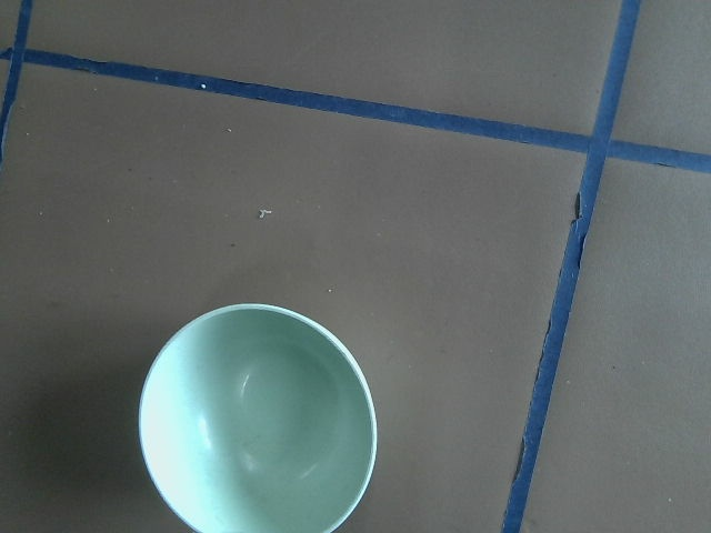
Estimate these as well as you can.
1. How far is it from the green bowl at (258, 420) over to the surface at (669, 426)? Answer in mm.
240
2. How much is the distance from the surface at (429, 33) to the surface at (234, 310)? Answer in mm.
201
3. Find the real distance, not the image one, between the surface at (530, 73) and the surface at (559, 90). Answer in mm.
19
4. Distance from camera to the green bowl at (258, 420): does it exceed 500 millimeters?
nope
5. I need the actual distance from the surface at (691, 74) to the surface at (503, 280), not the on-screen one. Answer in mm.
154
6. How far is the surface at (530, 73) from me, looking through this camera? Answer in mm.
302
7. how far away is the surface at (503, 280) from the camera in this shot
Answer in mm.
305
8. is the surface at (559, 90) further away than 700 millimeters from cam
nope
